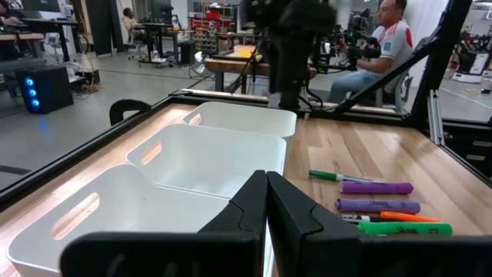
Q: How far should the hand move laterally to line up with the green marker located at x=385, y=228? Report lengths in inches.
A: 6.5 in right or so.
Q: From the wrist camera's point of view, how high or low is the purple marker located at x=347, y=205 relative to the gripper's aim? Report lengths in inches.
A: That's 6.0 in down, gripper frame.
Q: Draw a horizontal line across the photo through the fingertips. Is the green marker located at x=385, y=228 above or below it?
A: In the photo, the green marker located at x=385, y=228 is below the fingertips.
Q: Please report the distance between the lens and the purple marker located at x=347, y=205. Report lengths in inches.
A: Its depth is about 13.9 in.
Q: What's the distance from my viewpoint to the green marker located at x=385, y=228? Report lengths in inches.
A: Somewhere near 12.3 in.
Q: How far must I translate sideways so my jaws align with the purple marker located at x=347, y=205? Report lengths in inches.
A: Around 5.2 in right.
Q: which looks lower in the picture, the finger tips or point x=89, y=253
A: Point x=89, y=253 is lower in the picture.
